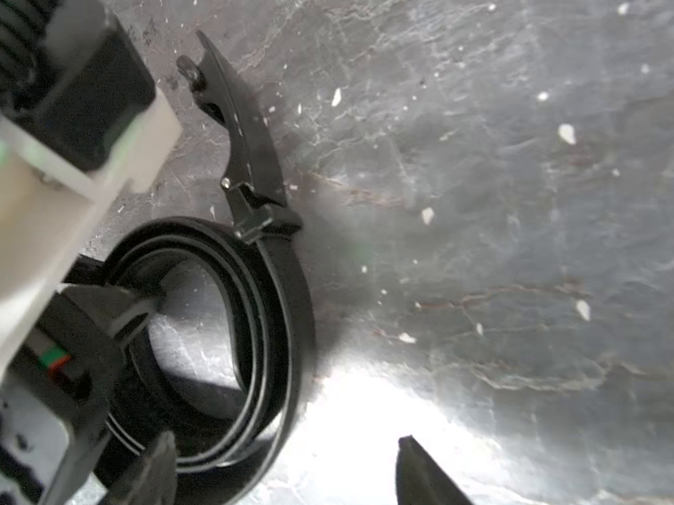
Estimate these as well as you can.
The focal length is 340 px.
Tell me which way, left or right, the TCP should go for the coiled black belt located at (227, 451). left
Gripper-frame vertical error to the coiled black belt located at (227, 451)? 0.042 m down
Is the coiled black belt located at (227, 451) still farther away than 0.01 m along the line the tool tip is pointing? yes
